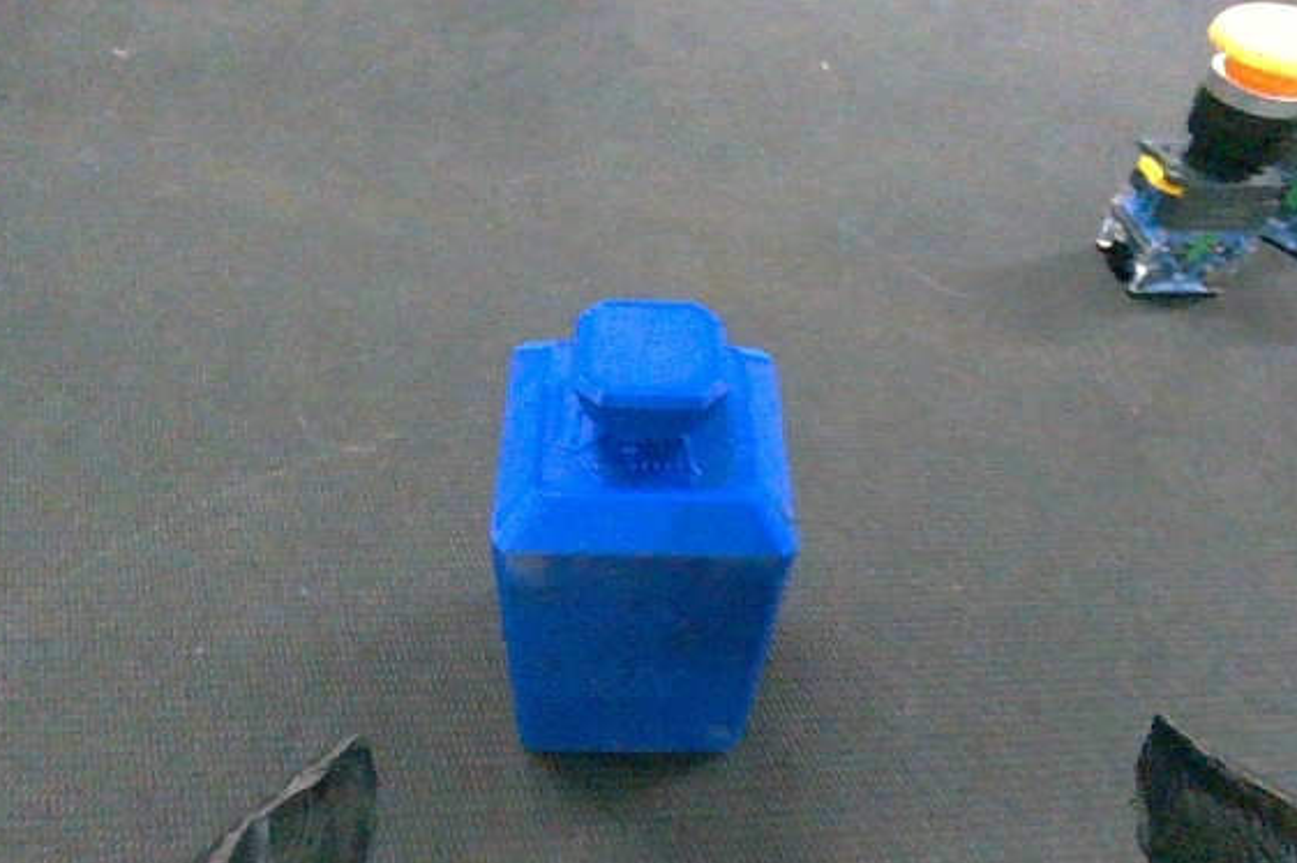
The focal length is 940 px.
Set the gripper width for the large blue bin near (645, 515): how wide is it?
Approx. 1.8 inches.

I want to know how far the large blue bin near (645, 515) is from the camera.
Approx. 5.4 inches.

